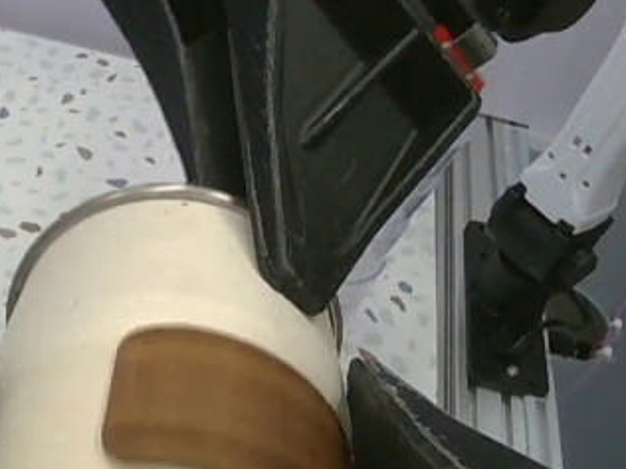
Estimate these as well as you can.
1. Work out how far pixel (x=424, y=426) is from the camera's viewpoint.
roughly 10.9 cm
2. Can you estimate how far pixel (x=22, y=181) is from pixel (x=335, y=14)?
roughly 61.3 cm
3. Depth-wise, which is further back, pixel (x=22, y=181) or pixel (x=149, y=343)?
pixel (x=22, y=181)
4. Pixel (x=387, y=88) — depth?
roughly 18.8 cm
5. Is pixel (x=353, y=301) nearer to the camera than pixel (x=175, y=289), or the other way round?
pixel (x=175, y=289)
